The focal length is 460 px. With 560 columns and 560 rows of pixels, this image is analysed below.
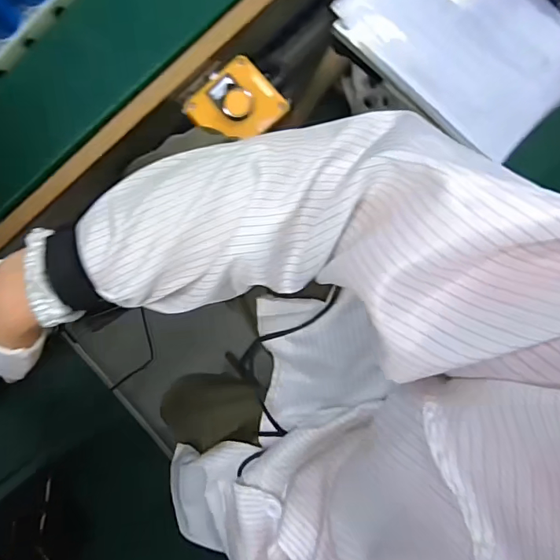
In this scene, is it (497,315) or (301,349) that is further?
(301,349)

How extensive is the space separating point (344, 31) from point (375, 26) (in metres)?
0.035

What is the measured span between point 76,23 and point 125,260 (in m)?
0.292

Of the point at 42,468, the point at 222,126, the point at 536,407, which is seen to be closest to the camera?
the point at 536,407

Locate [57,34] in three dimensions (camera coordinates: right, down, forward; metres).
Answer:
(-0.225, -0.247, 0.402)

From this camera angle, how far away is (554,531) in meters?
0.186

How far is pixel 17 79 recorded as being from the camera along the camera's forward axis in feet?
1.318

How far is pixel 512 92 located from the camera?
1.664ft

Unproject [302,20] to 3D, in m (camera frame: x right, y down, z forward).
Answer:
(0.035, -0.465, 0.782)

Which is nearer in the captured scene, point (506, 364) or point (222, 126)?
point (506, 364)

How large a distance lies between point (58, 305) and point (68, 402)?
0.956 metres

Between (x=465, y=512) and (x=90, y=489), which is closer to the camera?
(x=465, y=512)

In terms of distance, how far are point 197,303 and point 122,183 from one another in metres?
0.099

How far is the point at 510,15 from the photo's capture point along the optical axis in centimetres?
49.8

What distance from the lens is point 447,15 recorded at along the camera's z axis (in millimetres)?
492

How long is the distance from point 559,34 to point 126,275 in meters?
0.506

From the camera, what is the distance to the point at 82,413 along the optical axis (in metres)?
1.063

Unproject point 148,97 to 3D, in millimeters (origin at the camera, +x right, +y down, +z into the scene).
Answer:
(-134, -185, 425)

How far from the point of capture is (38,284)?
281 mm

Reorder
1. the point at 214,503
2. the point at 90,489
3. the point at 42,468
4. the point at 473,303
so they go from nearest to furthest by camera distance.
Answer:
1. the point at 473,303
2. the point at 214,503
3. the point at 42,468
4. the point at 90,489

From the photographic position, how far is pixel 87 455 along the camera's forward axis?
1061 mm

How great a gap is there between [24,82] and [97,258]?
0.259 meters

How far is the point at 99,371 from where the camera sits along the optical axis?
1141 millimetres
